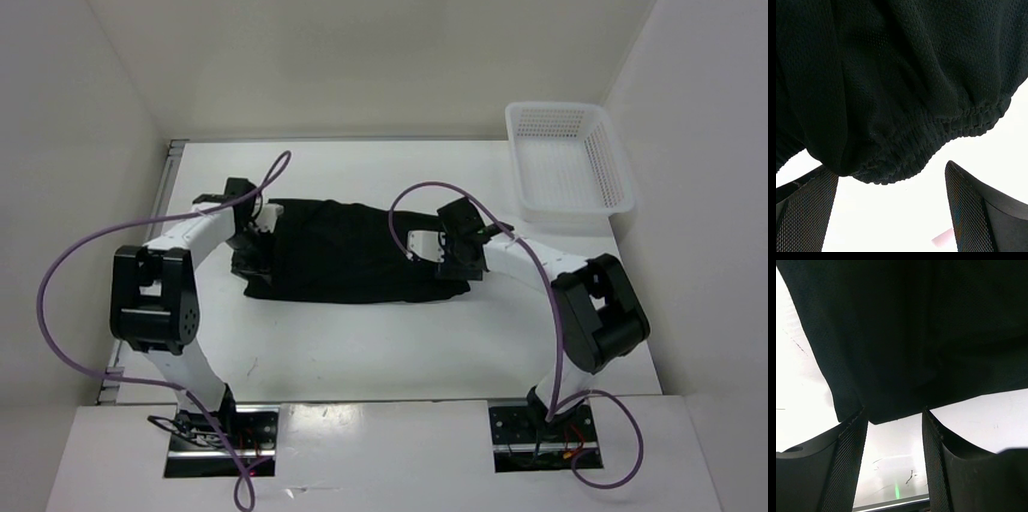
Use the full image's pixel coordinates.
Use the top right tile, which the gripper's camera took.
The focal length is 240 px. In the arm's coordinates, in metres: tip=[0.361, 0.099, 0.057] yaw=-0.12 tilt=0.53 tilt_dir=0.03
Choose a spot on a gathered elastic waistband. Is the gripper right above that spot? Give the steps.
Gathered elastic waistband: pixel (945, 126)
Where the gripper would land: (891, 164)
Gap right in the image ≈ 0.030 m
Gap up in the image ≈ 0.025 m
Image right, in the arm's axes = (cos(yaw), sin(yaw)) = (cos(-0.12), sin(-0.12)) = (0.993, -0.120)
Image up, in the arm's axes = (-sin(yaw), cos(yaw)) = (0.120, 0.993)
Move = gap right * image right + gap up * image up = 0.030 * (0.993, -0.120) + 0.025 * (0.120, 0.993) = (0.033, 0.021) m
Target = tip + move = (0.361, 0.099) + (0.033, 0.021) = (0.394, 0.120) m
Length of the move = sqrt(0.033^2 + 0.021^2) = 0.039 m
Lined up (within 0.02 m)? 0.039 >= 0.02, so no
